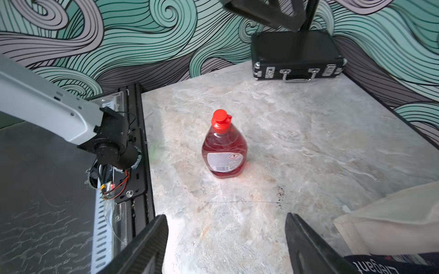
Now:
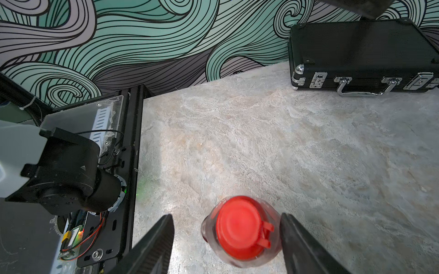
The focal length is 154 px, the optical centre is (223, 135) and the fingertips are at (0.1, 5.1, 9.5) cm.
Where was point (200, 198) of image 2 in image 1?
[196, 154]
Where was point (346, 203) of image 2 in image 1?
[286, 145]
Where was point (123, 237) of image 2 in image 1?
[145, 182]
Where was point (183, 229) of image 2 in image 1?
[186, 172]
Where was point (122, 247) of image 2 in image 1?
[146, 188]
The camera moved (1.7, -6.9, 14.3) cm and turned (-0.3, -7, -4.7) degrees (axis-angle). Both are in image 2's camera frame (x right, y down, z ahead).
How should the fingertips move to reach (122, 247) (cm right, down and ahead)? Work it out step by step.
Match in image 1: (146, 188)
Lens distortion: small
With the camera's turn undone = (146, 188) rotated by (0.3, 7, 4.7) degrees = (165, 179)
Parallax in y = 179 - 247 = -68 px
Pixels from centre = 179 - 135 = 44 px
Depth = (focal length · move down - pixels from centre · move ahead) / parallax = (154 · (-6.9) - 44 · 14.3) / (-68) = (-1062.6 - 629.2) / (-68) = -1691.8 / (-68) = 24.9 cm
Right of the camera ≈ -16.4 cm
Down from the camera ≈ 17.0 cm
From the fingertips = (right, down, depth) - fingertips = (-16.4, 17.0, 24.9) - (0.1, 5.1, 9.5) = (-16.5, 11.9, 15.4) cm
Would the fingertips close on that exact spot? no
